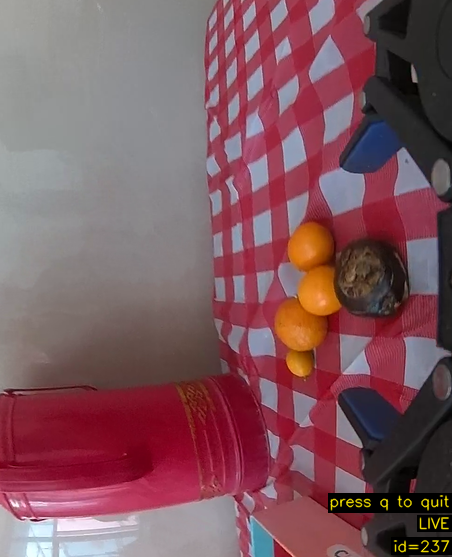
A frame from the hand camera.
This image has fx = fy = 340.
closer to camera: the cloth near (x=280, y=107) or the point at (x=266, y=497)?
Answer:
cloth near (x=280, y=107)
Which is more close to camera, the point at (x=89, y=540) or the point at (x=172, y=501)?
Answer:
point at (x=172, y=501)
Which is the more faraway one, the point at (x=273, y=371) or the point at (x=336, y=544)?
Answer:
point at (x=273, y=371)
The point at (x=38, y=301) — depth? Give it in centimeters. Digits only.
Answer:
40.3
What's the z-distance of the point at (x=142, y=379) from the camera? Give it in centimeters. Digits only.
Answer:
44.2
